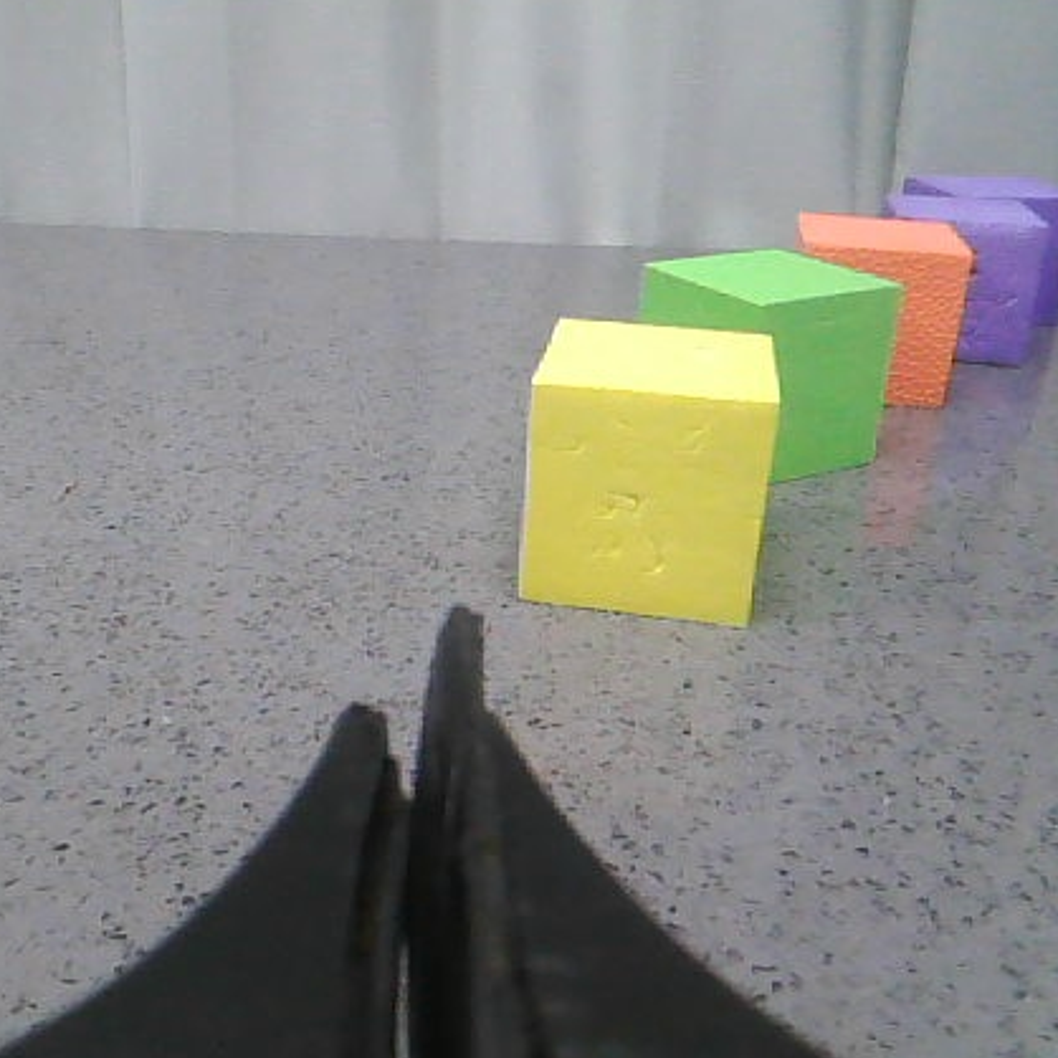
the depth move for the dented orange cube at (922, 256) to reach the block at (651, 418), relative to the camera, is closer
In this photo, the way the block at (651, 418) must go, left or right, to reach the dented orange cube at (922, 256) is right.
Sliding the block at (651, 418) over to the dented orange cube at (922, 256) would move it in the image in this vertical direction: up.
